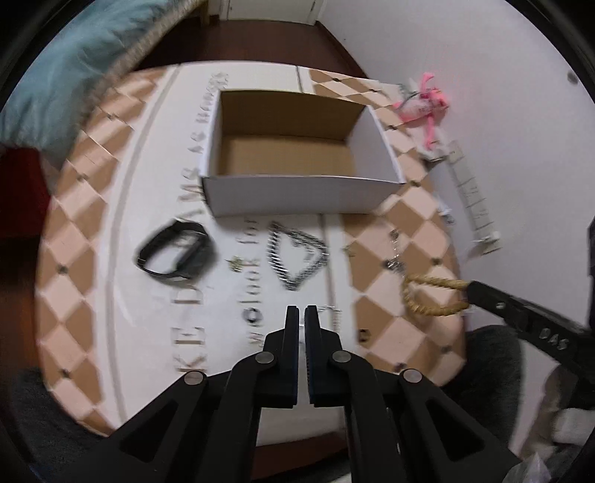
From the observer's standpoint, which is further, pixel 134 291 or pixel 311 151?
pixel 311 151

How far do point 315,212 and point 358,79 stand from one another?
0.36 m

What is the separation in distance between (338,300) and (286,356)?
15.5 centimetres

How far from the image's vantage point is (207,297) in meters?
0.19

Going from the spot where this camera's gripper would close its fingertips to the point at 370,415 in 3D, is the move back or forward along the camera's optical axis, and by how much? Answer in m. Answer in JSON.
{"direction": "back", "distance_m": 0.087}

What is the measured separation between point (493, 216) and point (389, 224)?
24.92 inches

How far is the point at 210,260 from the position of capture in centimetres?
20.4

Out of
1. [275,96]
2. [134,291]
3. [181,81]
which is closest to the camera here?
[134,291]

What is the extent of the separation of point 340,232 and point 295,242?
5.3 cm

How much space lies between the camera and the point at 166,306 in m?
0.18

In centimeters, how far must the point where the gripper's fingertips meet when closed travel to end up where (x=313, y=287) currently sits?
9.1

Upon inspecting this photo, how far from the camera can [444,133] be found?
0.69m

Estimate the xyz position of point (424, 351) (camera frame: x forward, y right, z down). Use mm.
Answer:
(229, 153, 120)

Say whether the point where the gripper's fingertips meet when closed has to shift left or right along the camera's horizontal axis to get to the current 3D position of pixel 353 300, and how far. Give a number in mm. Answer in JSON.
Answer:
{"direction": "right", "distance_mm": 56}

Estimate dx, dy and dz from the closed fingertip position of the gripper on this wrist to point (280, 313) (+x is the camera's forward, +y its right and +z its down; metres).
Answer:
(0.076, -0.017, 0.022)

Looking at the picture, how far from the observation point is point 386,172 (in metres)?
0.22

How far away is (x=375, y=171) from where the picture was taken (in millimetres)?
236

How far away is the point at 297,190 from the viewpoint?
189 mm

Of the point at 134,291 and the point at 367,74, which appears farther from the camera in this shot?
the point at 367,74

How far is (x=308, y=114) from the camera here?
23.5 centimetres

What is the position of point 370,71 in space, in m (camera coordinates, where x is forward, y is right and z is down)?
(1.003, 0.434, -1.098)

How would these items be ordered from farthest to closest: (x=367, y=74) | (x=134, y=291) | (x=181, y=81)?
(x=367, y=74) → (x=181, y=81) → (x=134, y=291)

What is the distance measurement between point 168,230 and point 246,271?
8.3 centimetres

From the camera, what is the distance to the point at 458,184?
690mm

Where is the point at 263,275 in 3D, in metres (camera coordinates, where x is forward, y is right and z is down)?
(0.212, -0.034, 0.021)

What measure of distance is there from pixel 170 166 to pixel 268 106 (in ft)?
0.43

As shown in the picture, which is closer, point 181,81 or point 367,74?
point 181,81
